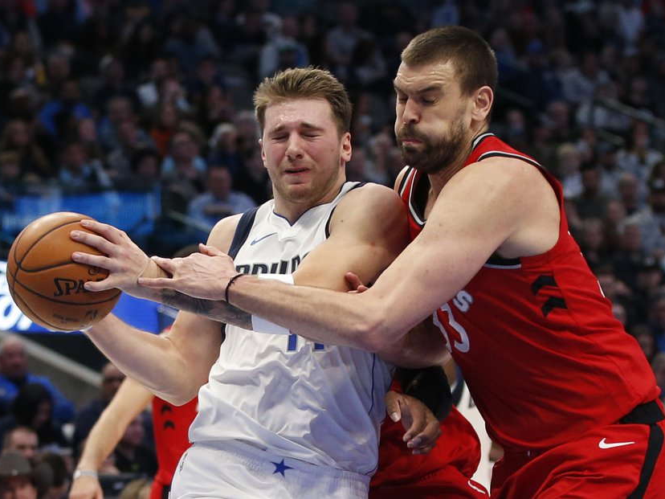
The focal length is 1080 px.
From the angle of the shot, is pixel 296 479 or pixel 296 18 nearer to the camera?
pixel 296 479

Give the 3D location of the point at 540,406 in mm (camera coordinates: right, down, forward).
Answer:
(710, 538, 3694)

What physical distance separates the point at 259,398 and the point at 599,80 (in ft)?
47.3

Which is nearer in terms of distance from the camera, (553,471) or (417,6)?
(553,471)

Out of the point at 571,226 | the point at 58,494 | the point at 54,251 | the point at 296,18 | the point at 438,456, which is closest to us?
the point at 54,251

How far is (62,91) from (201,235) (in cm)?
344

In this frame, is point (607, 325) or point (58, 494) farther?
point (58, 494)

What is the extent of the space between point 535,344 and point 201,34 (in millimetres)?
11569

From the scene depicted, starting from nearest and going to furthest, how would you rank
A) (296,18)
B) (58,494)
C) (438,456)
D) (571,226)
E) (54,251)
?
(54,251) < (438,456) < (58,494) < (571,226) < (296,18)

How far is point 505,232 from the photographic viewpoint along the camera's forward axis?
3491mm

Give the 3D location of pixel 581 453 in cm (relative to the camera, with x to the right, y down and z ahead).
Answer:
(83, 68, 359)

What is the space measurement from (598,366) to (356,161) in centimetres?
831

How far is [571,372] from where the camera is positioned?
3633 mm

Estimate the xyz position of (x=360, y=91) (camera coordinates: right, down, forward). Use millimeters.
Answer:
(377, -2150, 14694)

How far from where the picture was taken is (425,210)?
3.97 m

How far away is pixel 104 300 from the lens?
11.5 ft

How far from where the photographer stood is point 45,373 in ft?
33.0

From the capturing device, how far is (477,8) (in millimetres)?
18191

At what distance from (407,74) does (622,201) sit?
10.2 meters

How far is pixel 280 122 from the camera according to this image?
3.91 metres

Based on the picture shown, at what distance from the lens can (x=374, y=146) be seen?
12.6m

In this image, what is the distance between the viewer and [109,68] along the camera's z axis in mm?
12772

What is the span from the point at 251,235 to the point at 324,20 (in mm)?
12822
